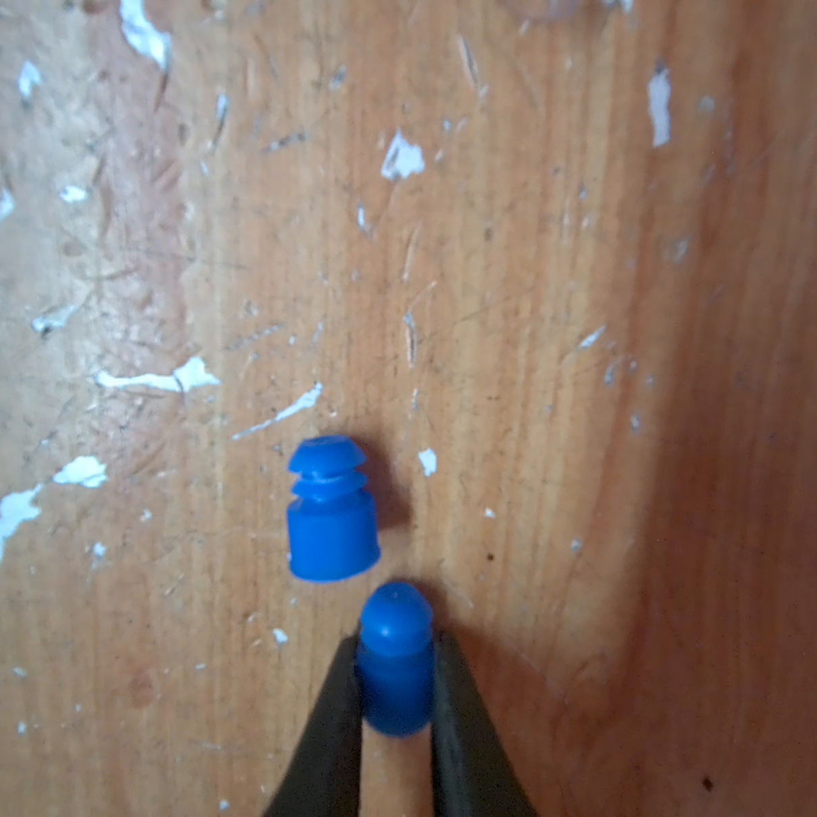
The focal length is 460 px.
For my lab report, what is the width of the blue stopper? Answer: about 1.5 cm
